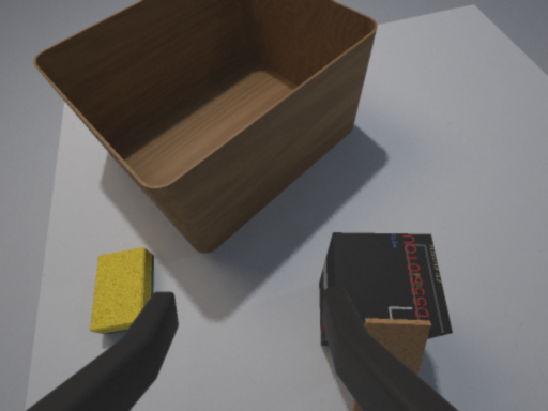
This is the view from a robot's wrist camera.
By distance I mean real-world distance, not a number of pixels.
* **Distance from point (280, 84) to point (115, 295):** 18 in
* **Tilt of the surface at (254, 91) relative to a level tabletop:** 0°
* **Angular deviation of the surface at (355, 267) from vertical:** 90°
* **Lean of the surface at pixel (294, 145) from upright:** 0°
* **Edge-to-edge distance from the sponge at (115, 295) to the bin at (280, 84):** 2 in
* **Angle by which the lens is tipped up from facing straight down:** 29°
